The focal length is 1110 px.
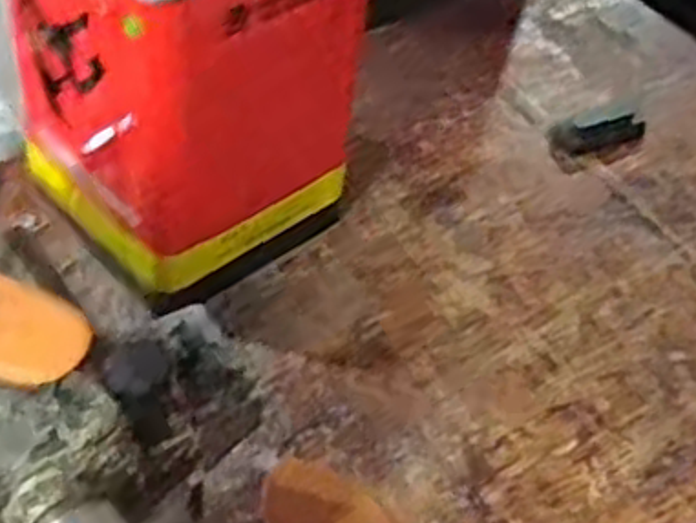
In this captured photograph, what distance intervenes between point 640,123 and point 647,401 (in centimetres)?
42.3

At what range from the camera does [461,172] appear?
1.240 meters

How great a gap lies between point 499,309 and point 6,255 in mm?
593

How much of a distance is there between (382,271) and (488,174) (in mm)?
205

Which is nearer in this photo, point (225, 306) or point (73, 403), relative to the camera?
point (73, 403)

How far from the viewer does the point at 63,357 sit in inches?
22.04

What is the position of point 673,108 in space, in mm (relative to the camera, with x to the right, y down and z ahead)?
(390, -183, 1361)

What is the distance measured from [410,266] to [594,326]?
0.191m

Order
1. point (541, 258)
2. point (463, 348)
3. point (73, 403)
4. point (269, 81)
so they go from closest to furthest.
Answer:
point (73, 403), point (269, 81), point (463, 348), point (541, 258)

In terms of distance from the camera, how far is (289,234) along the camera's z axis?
1.110 m

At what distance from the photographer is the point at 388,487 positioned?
95.7 cm

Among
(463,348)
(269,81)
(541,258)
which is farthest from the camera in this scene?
(541,258)

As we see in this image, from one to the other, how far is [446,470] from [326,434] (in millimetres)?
110

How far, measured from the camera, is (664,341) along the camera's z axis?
3.570 ft

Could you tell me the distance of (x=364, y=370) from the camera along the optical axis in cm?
103.2

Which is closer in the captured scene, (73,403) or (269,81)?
(73,403)

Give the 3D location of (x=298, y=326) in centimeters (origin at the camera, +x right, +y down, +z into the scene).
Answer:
(-4.7, 6.1, 104.5)

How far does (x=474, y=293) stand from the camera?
1120 mm

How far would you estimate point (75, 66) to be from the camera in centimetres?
93.1

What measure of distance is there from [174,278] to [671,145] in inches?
24.80

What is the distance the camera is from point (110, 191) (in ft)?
3.290

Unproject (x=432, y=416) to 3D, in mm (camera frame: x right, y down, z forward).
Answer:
(76, 140, 1012)

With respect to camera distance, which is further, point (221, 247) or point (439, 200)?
point (439, 200)
